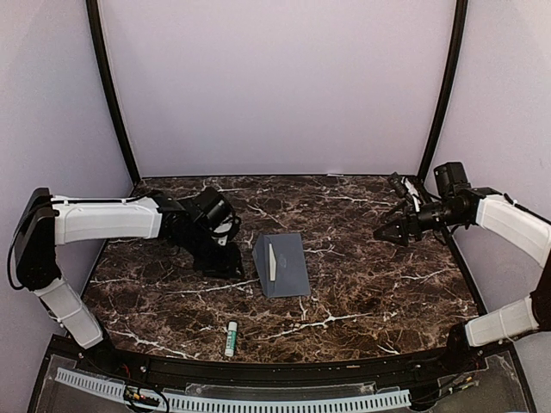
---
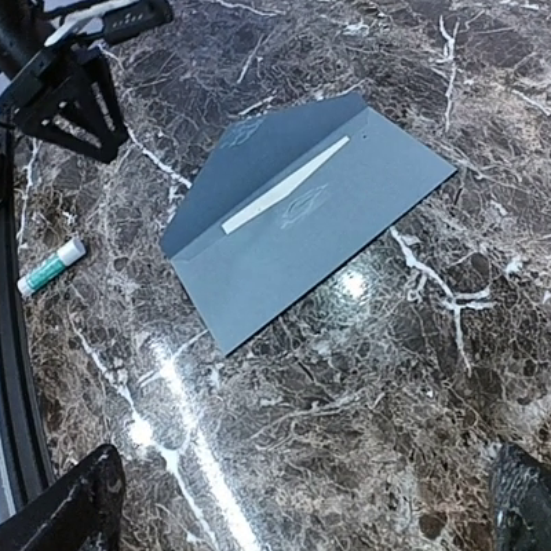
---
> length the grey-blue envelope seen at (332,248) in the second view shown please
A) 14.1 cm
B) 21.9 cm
B
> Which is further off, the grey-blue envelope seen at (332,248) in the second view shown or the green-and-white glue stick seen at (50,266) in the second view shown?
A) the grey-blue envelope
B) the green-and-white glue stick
B
